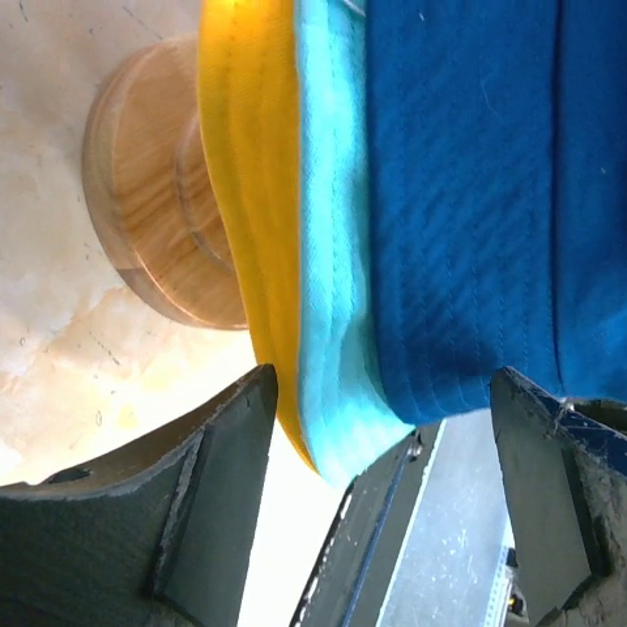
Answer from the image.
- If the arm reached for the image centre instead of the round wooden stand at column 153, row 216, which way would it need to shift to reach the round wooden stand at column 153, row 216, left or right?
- left
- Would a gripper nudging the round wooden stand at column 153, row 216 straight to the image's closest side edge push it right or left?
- left
